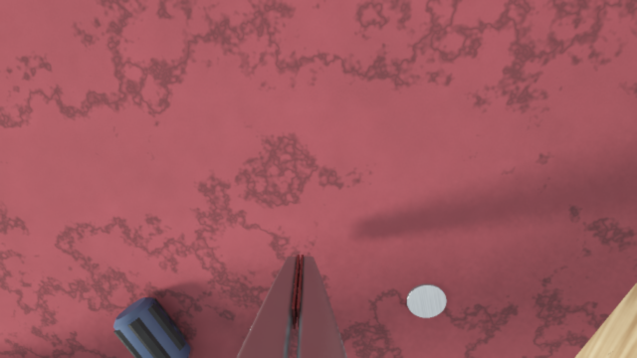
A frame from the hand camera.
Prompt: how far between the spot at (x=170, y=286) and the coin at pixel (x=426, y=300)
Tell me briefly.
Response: ~6.5 in

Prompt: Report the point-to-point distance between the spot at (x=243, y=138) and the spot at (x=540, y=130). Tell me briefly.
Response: Somewhere around 6.1 in.

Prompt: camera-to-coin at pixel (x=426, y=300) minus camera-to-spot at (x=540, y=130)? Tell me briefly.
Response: by 1.1 in

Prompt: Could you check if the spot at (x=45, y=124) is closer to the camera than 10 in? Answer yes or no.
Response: yes

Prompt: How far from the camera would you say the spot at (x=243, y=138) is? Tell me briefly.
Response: Maybe 5.9 in.

